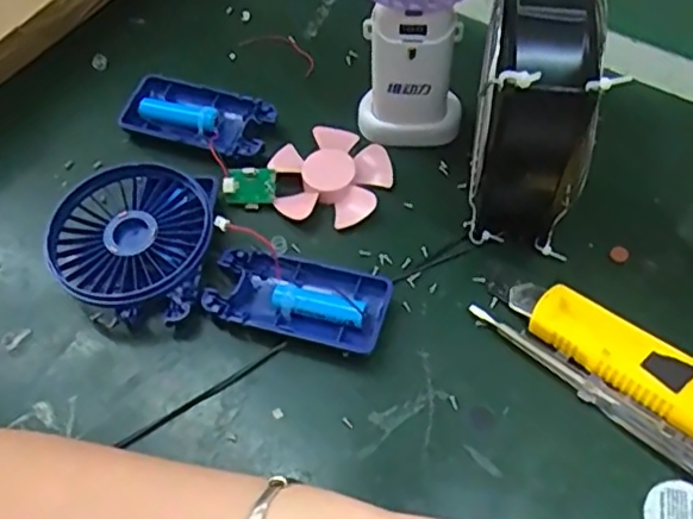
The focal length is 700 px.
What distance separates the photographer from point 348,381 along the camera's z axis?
35.2 centimetres

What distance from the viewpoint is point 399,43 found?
1.223 feet

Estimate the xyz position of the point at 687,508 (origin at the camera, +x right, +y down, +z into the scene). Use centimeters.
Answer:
(15.2, 11.1, 31.2)

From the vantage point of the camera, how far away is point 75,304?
0.373 metres

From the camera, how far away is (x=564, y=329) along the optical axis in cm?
34.5

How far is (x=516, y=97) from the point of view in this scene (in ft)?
0.995

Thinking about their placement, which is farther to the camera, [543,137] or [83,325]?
[83,325]

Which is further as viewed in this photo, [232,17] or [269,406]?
[232,17]

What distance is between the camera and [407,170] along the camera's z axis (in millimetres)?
420

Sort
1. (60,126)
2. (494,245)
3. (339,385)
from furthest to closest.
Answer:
(60,126) → (494,245) → (339,385)

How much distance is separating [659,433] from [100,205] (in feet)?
1.050

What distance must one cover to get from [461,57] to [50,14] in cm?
26.7

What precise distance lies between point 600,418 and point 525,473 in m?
0.044

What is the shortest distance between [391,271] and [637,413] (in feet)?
0.465

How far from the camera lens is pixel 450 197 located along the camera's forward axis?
40.6 centimetres

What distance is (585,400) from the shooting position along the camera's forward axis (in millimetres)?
335

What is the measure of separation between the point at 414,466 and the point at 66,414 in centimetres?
17.4

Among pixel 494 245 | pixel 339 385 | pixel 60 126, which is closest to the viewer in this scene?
pixel 339 385

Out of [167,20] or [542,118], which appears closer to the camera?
[542,118]

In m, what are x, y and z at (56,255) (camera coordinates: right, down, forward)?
(-0.154, -0.002, 0.372)

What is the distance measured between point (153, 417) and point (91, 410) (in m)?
0.033

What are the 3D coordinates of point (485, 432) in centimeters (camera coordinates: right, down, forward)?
(6.7, 8.3, 33.7)

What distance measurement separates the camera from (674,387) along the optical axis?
323mm
